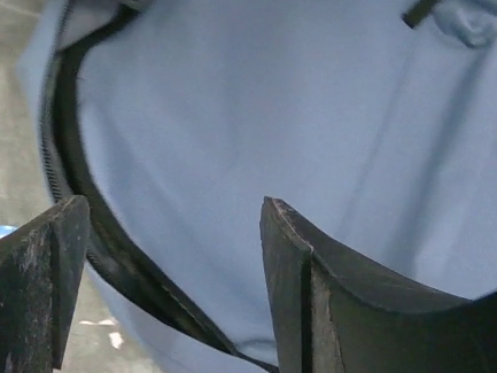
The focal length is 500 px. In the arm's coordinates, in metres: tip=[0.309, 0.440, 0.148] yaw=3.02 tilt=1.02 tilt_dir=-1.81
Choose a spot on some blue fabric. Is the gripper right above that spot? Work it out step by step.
Blue fabric: pixel (458, 139)
Where the gripper would land: (144, 214)
Gap right in the picture: about 0.173 m
Gap up in the picture: about 0.041 m
Picture right, in the arm's axes = (cos(yaw), sin(yaw)) = (cos(3.02), sin(3.02)) = (-0.993, 0.121)
Picture up, in the arm's axes = (-sin(yaw), cos(yaw)) = (-0.121, -0.993)
Move = gap right * picture right + gap up * picture up = 0.173 * (-0.993, 0.121) + 0.041 * (-0.121, -0.993) = (-0.177, -0.020) m
New position = tip + move = (0.309, 0.440) + (-0.177, -0.020) = (0.132, 0.420) m
Distance to move = sqrt((-0.177)^2 + (-0.020)^2) = 0.178 m
Lined up (within 0.02 m)? 0.178 >= 0.02, so no
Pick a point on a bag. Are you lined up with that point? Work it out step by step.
Bag: pixel (364, 47)
Where the gripper would land: (144, 214)
Gap right in the picture: about 0.135 m
Gap up in the picture: about 0.101 m
Picture right, in the arm's axes = (cos(yaw), sin(yaw)) = (cos(3.02), sin(3.02)) = (-0.993, 0.121)
Picture up, in the arm's axes = (-sin(yaw), cos(yaw)) = (-0.121, -0.993)
Move = gap right * picture right + gap up * picture up = 0.135 * (-0.993, 0.121) + 0.101 * (-0.121, -0.993) = (-0.146, -0.084) m
New position = tip + move = (0.309, 0.440) + (-0.146, -0.084) = (0.163, 0.356) m
Distance to move = sqrt((-0.146)^2 + (-0.084)^2) = 0.168 m
Lined up (within 0.02 m)? 0.168 >= 0.02, so no
